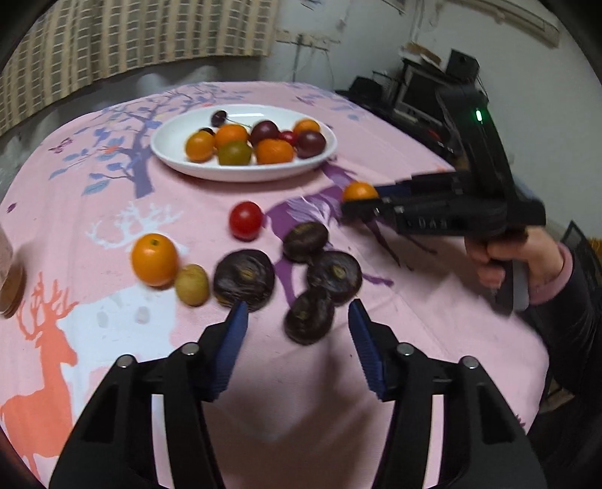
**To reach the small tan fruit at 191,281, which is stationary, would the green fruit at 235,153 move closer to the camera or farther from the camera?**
Closer

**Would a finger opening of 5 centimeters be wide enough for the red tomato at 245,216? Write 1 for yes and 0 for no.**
1

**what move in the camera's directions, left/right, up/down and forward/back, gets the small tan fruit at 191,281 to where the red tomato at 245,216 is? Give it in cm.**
2.7 centimeters to the right, then 4.6 centimeters up, then 4.4 centimeters forward

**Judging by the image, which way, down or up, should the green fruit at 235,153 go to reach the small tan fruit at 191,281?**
Down

